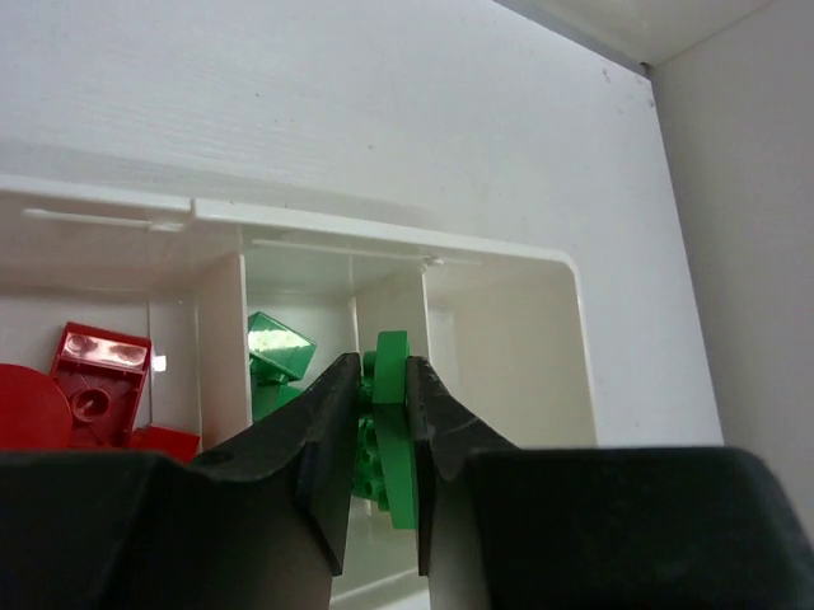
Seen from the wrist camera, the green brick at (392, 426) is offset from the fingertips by 0.1 centimetres right.
